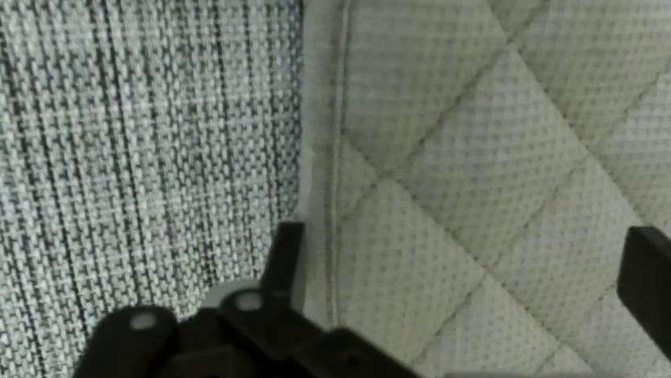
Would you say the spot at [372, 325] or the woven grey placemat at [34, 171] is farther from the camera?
The spot at [372, 325] sits farther back.
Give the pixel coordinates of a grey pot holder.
[492, 131]
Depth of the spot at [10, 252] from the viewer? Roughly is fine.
Approximately 14 centimeters.
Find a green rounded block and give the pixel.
This image doesn't seem to have a green rounded block in it.
